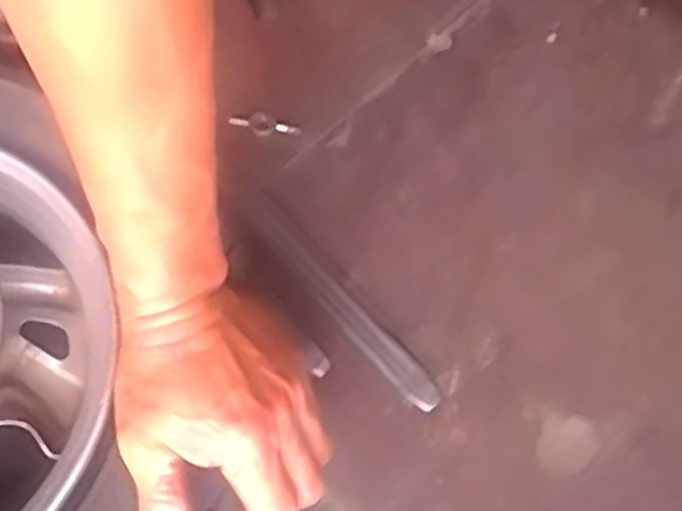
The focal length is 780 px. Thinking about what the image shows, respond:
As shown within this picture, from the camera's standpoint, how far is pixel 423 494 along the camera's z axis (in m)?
0.43

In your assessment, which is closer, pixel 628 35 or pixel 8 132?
pixel 8 132

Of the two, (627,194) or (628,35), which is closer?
(627,194)

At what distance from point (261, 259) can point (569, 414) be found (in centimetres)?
20.6

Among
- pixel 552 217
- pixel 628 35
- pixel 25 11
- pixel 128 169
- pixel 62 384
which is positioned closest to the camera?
pixel 25 11

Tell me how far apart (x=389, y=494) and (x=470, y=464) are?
50mm

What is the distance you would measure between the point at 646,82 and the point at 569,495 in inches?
12.18

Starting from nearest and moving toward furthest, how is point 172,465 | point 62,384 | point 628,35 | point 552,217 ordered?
point 172,465
point 62,384
point 552,217
point 628,35

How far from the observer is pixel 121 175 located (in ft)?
0.99

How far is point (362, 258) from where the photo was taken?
48.9 cm

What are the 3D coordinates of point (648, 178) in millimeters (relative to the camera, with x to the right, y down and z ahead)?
(207, -51, 545)

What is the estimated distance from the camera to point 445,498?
1.408 feet

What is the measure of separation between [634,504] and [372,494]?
0.472 ft

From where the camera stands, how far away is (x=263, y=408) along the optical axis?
34.0 centimetres

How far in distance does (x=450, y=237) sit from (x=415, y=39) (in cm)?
18.4

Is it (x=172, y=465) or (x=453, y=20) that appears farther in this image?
(x=453, y=20)

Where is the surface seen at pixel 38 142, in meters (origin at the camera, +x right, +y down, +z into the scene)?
(-0.178, -0.067, 0.450)

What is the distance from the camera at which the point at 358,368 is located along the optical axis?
46.1 centimetres

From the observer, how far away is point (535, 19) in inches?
23.73

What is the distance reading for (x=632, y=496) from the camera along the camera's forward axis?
1.427ft

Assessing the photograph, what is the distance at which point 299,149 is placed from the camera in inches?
21.22

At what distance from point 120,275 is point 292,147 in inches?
8.98

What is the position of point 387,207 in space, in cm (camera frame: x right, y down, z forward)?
(3.0, -3.1, 51.4)
